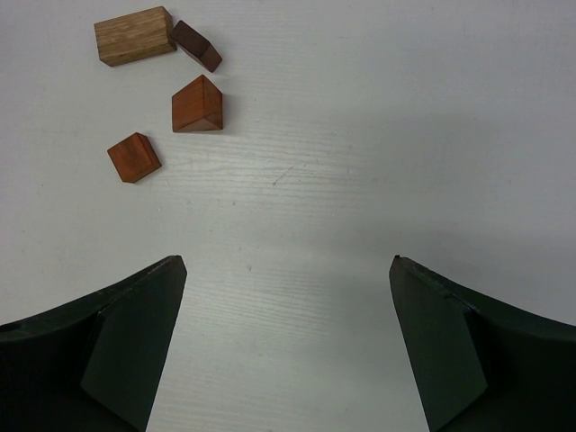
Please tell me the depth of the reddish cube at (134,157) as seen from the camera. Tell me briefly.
27.1cm, roughly.
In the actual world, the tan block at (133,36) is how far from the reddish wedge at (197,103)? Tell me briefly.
Around 8.4cm.
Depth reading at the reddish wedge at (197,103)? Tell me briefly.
I'd say 24.6cm.
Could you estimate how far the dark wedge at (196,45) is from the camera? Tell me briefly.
Maybe 24.8cm.
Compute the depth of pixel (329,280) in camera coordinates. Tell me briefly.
That's 26.7cm.
